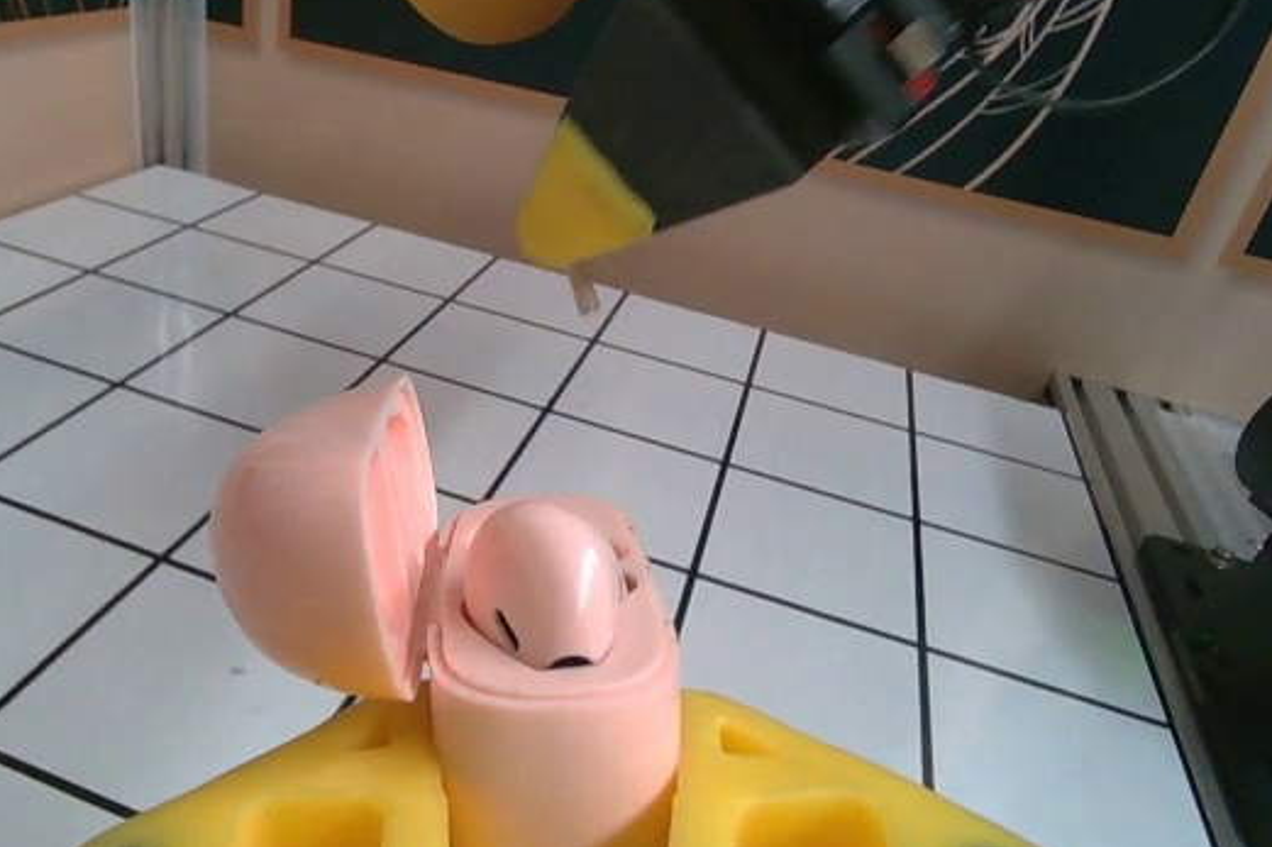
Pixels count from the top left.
The span of the earbud at x=543, y=574 from edge to edge is 1.3 centimetres.
Measured point to point, the lid at x=325, y=508 and the earbud at x=543, y=574 are 1.7 centimetres apart.
The scene depth at the earbud at x=543, y=574 is 7.4 centimetres.
The picture puts the lid at x=325, y=508 at a depth of 7.1 centimetres.
